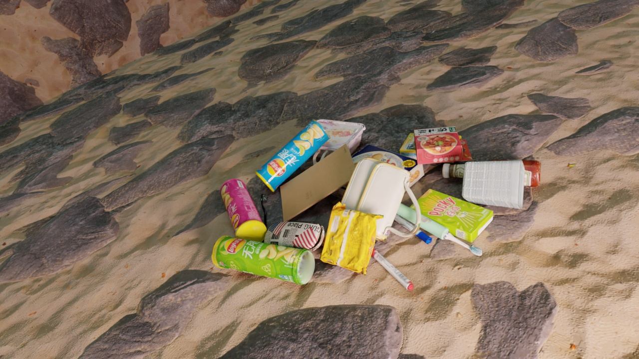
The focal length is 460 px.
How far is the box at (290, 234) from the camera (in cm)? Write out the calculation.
Edge pixels: (267, 229), (323, 238)
Physical size across the line of sight ≈ 12.2 cm
Size in the image = √((323 - 267)² + (238 - 229)²) = 57 px
Depth = focal length × physical size / size in the image = 460 × 12.2 / 57 = 98.5 cm
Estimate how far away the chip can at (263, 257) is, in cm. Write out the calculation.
Edge pixels: (212, 248), (315, 268)
Physical size across the line of sight ≈ 21.6 cm
Size in the image = √((315 - 212)² + (268 - 248)²) = 105 px
Depth = focal length × physical size / size in the image = 460 × 21.6 / 105 = 94.6 cm
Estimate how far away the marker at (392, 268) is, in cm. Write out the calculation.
Edge pixels: (372, 251), (413, 289)
Physical size across the line of sight ≈ 10.8 cm
Size in the image = √((413 - 372)² + (289 - 251)²) = 56 px
Depth = focal length × physical size / size in the image = 460 × 10.8 / 56 = 88.7 cm
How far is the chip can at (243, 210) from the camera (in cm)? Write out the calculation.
Edge pixels: (227, 180), (256, 241)
Physical size across the line of sight ≈ 16.5 cm
Size in the image = √((256 - 227)² + (241 - 180)²) = 68 px
Depth = focal length × physical size / size in the image = 460 × 16.5 / 68 = 111.6 cm
